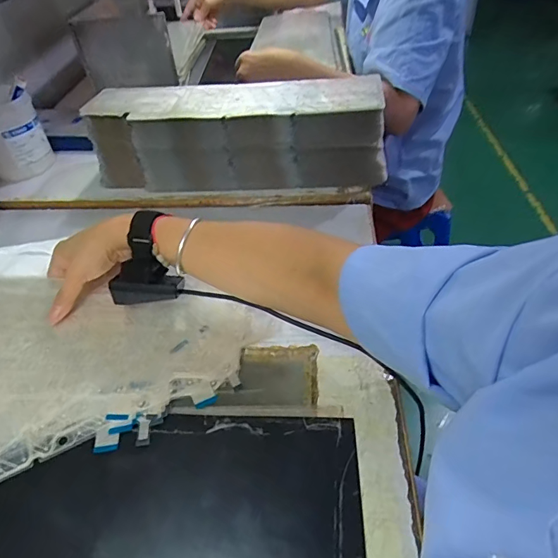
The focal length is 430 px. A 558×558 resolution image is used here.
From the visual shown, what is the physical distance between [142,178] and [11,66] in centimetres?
43.2

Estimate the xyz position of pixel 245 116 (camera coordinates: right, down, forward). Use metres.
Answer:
(-0.045, -0.214, 0.568)

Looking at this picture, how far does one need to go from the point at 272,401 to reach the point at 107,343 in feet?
0.608

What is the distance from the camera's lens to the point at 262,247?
380mm

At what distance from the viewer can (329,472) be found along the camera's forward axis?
34.9 cm

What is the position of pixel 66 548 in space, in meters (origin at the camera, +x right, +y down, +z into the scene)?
(-0.158, 0.201, 0.321)

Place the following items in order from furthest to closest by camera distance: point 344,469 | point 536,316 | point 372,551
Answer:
point 344,469, point 372,551, point 536,316

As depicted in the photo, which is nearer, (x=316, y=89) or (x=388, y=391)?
(x=388, y=391)

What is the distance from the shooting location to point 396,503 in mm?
330

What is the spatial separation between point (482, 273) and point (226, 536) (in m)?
0.258

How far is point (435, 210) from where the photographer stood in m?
1.194

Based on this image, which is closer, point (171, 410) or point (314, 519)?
point (314, 519)

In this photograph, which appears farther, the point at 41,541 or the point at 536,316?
the point at 41,541

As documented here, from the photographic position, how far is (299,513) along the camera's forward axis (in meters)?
0.328

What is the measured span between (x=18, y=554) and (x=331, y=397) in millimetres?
275

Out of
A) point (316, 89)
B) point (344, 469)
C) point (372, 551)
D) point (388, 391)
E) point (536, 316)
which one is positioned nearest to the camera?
point (536, 316)

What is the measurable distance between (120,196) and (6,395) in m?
0.338

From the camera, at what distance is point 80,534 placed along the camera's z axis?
32.6cm

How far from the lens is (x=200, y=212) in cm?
62.2

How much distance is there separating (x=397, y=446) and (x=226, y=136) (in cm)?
44.5

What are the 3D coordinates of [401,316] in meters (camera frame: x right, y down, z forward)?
(0.078, 0.024, 0.276)

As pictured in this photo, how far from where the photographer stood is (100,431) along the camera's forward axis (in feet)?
1.264

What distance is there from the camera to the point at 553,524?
14.5 centimetres
